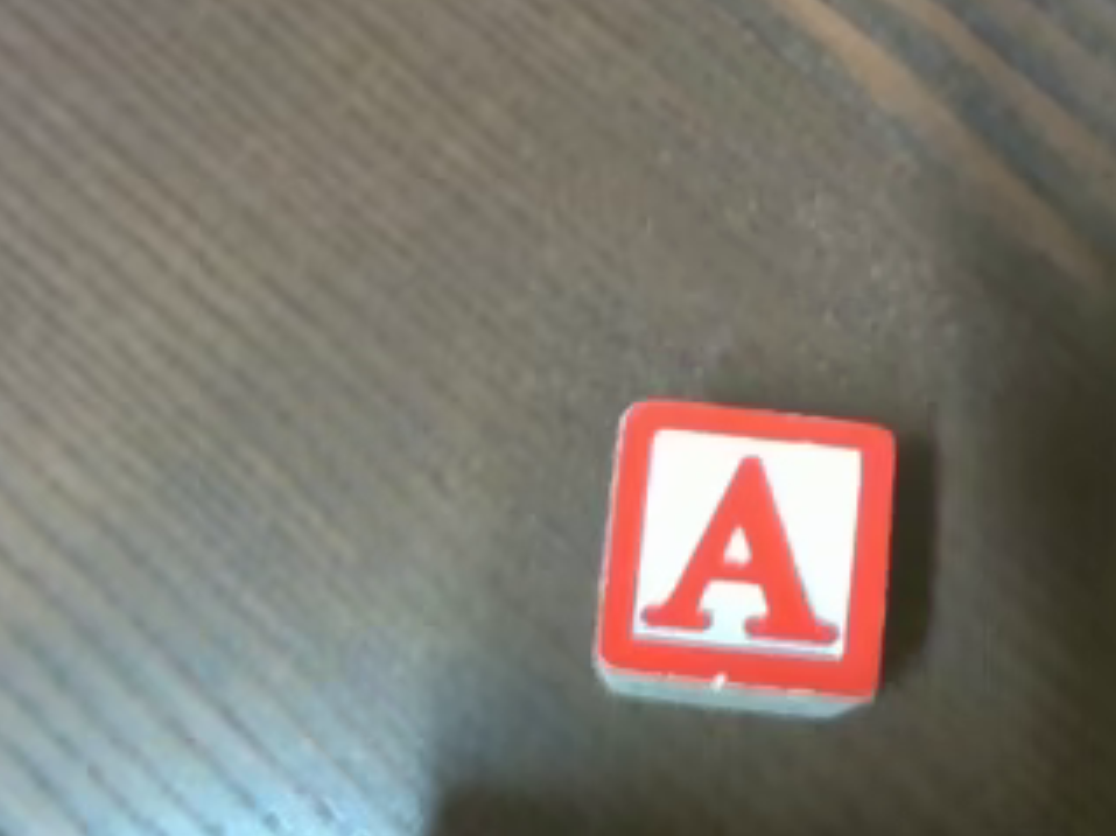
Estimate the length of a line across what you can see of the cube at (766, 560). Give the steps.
True size ≈ 3.0 cm
Opposite edges: (607, 545), (885, 572)
Size in the image = √((885 − 607)² + (572 − 545)²) = 279 px
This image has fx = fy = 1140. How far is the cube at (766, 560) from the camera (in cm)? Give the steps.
Depth = focal length × true size / size in the image = 1140 × 3.0 / 279 = 12.3 cm
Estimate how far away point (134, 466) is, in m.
0.154
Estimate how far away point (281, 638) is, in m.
0.150
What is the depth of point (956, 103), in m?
0.165
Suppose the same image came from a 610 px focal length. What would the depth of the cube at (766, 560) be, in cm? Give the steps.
Depth = focal length × true size / size in the image = 610 × 3.0 / 279 = 6.6 cm
